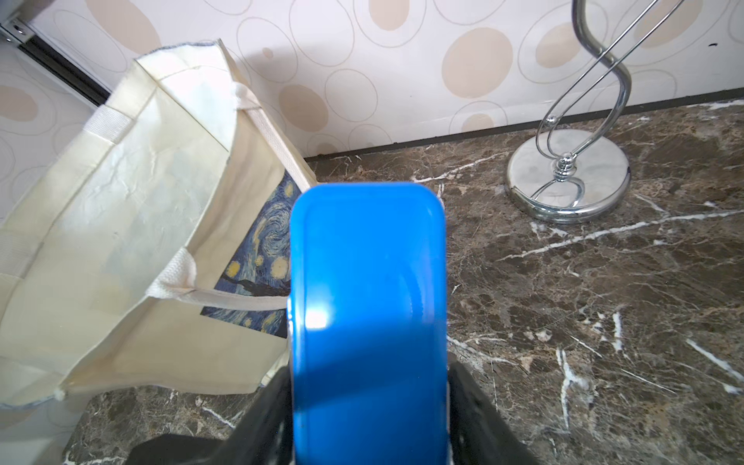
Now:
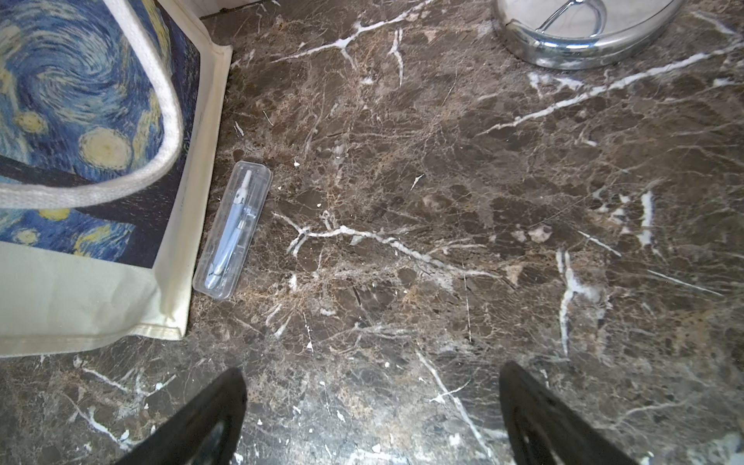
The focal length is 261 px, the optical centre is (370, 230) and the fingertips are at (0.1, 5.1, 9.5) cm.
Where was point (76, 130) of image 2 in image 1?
[271, 260]
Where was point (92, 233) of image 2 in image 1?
[269, 317]
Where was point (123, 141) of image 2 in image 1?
[285, 261]
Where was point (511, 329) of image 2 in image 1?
[526, 405]
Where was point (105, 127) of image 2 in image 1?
[280, 255]
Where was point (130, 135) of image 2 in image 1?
[289, 258]
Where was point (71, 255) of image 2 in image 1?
[259, 332]
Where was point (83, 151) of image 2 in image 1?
[272, 271]
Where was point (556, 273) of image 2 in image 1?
[557, 365]
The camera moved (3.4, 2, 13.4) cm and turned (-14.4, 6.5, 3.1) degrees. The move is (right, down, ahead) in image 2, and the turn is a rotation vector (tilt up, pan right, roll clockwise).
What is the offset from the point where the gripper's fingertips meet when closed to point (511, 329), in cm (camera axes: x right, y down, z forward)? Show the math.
Same point in image 1: (526, 405)
Lens distortion: small, but non-square pixels can throw off triangulation
Depth: about 19.8 cm
Right of the camera: about 10.7 cm
Down from the camera: about 7.0 cm
From the fingertips = (right, down, depth) - fingertips = (10.7, 7.0, 19.8) - (0.1, 5.1, 9.5) = (10.6, 1.9, 10.3) cm
Between the fingers? no
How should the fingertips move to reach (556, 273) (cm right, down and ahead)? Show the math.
Same point in image 1: (557, 365)
Lens distortion: small
Without the rotation = (557, 365) rotated by (14.4, -6.5, -3.1) degrees = (507, 276)
Shift in x = 507 - 556 = -49 px
Pixels from centre = 507 - 370 = 137 px
Depth = (focal length * move right - pixels from centre * move ahead) / shift = (261 * 3.4 - 137 * 13.4) / (-49) = (887.4 - 1835.8) / (-49) = -948.4 / (-49) = 19.4 cm
Right of the camera: about 13.9 cm
Down from the camera: about 3.0 cm
From the fingertips = (right, down, depth) - fingertips = (13.9, 3.0, 19.4) - (0.1, 5.1, 9.5) = (13.8, -2.1, 9.9) cm
Between the fingers? no
